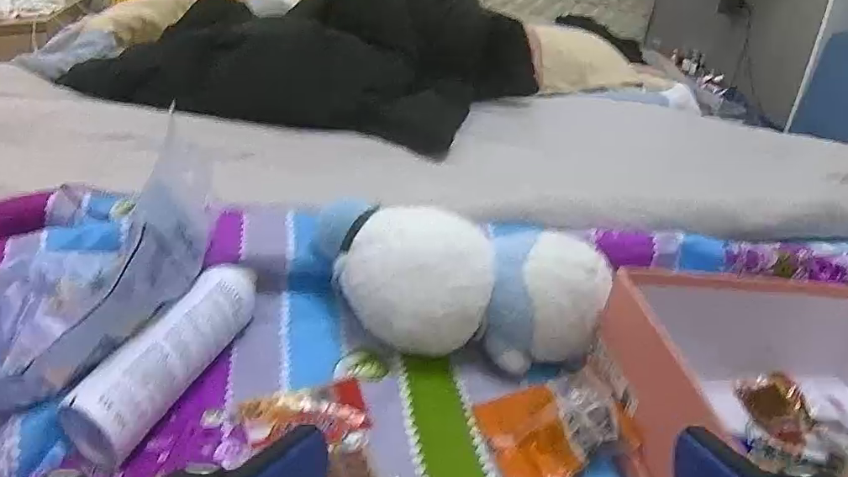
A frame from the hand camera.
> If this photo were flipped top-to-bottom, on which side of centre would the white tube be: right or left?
left
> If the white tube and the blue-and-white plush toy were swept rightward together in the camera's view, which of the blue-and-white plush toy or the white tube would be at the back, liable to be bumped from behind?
the white tube
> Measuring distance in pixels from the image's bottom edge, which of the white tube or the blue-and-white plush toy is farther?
the blue-and-white plush toy
